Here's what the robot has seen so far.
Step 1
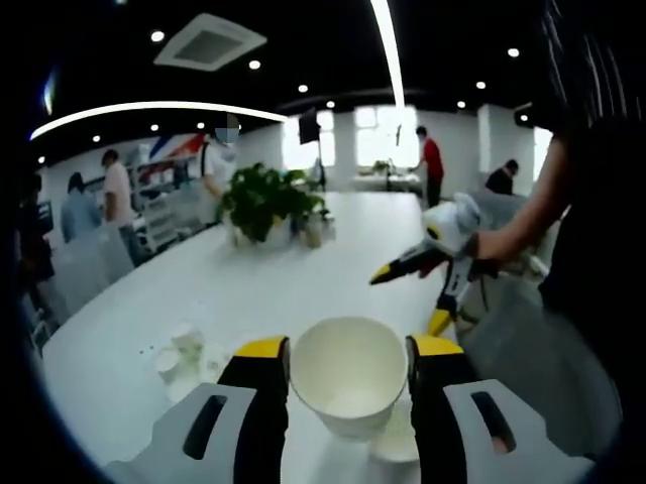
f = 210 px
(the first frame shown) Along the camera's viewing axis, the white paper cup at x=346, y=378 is 11cm out.
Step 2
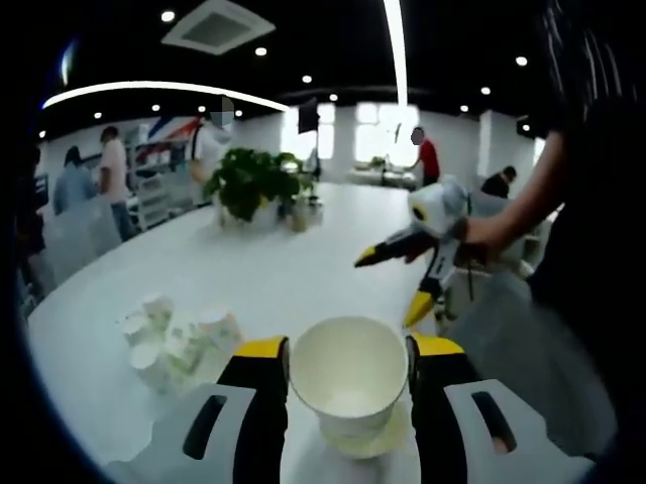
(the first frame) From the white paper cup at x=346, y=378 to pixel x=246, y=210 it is 66cm.
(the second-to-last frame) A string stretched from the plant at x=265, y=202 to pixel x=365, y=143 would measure 472cm.
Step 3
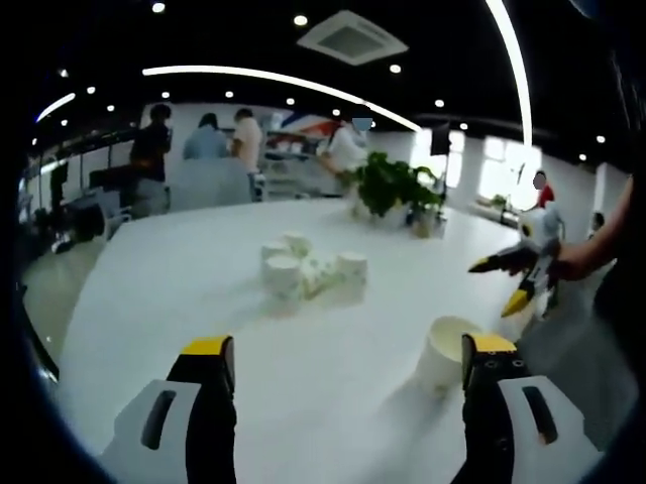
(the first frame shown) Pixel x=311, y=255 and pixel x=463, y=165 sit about 482cm from each other.
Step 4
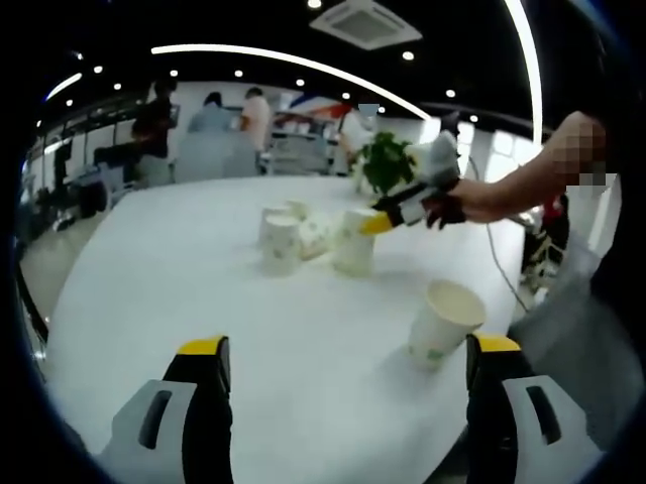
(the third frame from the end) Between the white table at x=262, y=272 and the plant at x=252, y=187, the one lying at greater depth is the plant.
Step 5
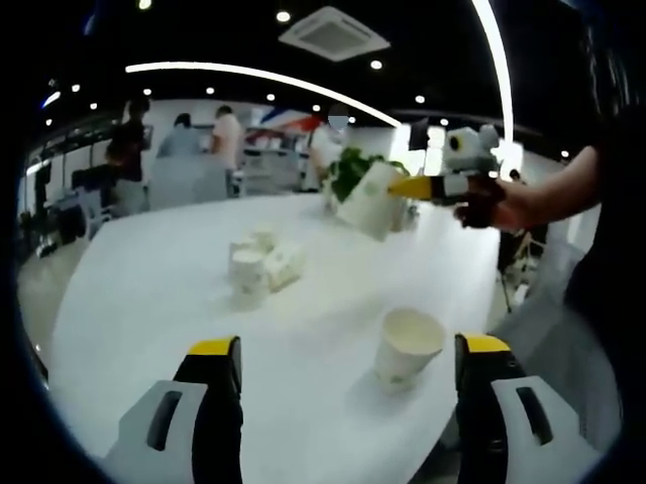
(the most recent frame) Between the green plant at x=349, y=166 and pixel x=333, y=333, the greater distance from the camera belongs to the green plant at x=349, y=166.
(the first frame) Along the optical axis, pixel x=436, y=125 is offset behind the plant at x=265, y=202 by 338cm.
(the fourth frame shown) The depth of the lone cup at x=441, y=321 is 17cm.
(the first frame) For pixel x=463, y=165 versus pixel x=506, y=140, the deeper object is pixel x=463, y=165.
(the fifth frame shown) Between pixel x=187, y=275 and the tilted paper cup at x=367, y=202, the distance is 40cm.
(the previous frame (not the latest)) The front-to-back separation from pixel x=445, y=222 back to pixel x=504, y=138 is 309cm.
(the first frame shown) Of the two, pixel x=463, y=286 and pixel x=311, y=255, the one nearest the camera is pixel x=463, y=286.
